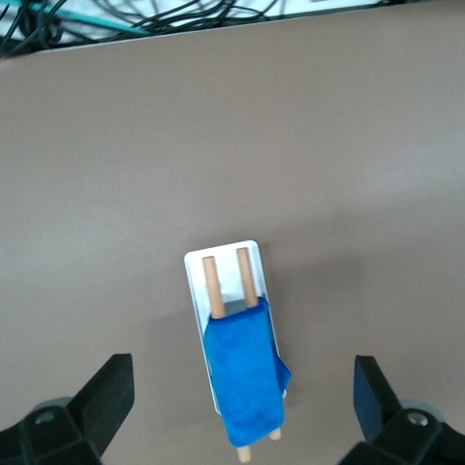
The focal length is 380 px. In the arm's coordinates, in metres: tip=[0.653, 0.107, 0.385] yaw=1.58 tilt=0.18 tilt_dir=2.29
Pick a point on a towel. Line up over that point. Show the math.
Towel: at (250, 377)
Where the gripper would land: (225, 287)
Gap right in the picture ≈ 0.025 m
Gap up in the picture ≈ -0.092 m
Picture right, in the arm's axes = (cos(yaw), sin(yaw)) = (cos(1.58), sin(1.58)) = (-0.009, 1.000)
Picture up, in the arm's axes = (-sin(yaw), cos(yaw)) = (-1.000, -0.009)
Move = gap right · picture right + gap up · picture up = 0.025 · (-0.009, 1.000) + (-0.092) · (-1.000, -0.009) = (0.092, 0.026) m
Goal = tip + move = (0.653, 0.107) + (0.092, 0.026) = (0.745, 0.133) m
Length of the move = √(0.092² + 0.026²) = 0.096 m
Lined up already (within 0.02 m)? 0.096 ≥ 0.02, so no
